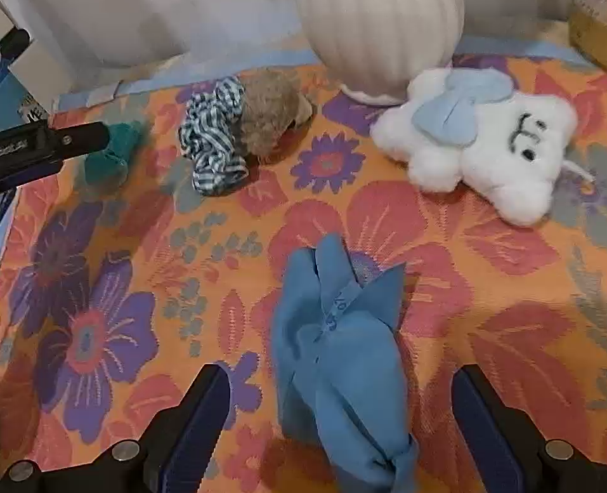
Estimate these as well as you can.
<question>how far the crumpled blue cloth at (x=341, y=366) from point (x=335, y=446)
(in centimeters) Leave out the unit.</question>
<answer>2.9</answer>
